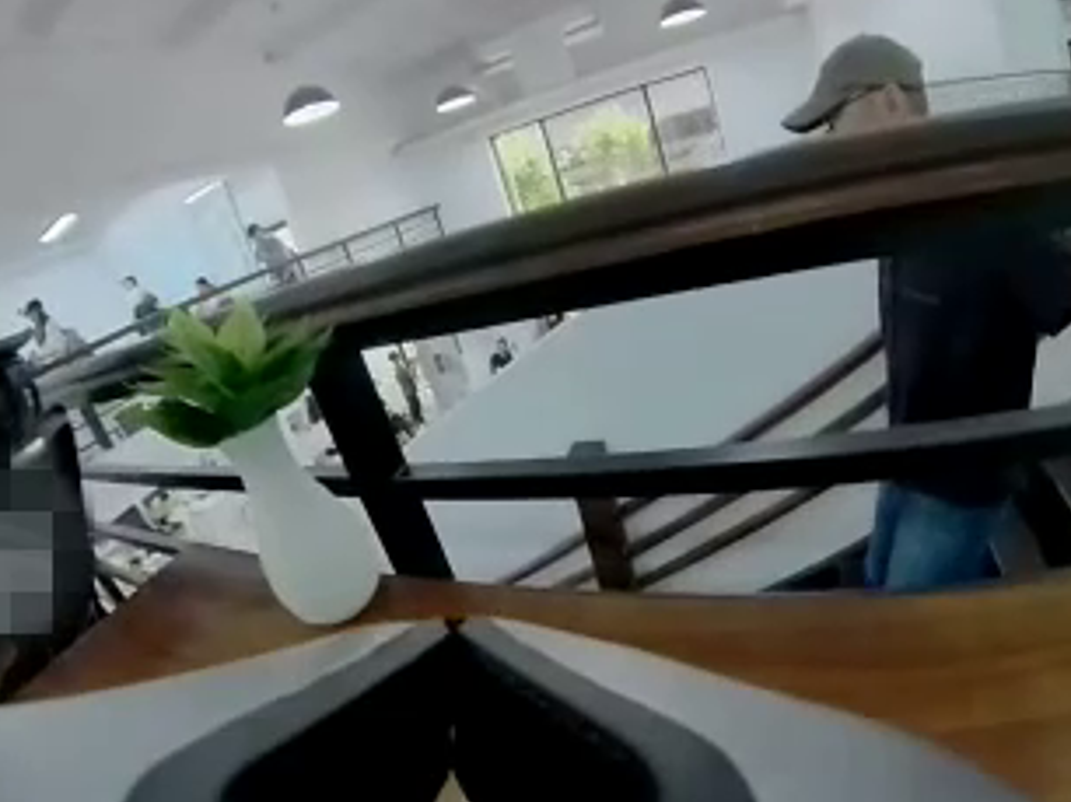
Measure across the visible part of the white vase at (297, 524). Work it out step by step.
Actual size ≈ 9.1 cm
Endpoints: (258, 543), (347, 501)
Size in pixels = √((347 - 258)² + (543 - 501)²) = 98 px
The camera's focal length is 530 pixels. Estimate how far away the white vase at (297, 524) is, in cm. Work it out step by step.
Depth = focal length · actual size / size in pixels = 530 · 9.1 / 98 = 49.2 cm
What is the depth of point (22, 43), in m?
3.359
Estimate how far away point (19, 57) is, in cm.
349.2
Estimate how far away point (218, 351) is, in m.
0.404
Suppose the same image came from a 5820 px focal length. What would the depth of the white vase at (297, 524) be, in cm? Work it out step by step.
Depth = focal length · actual size / size in pixels = 5820 · 9.1 / 98 = 540.4 cm
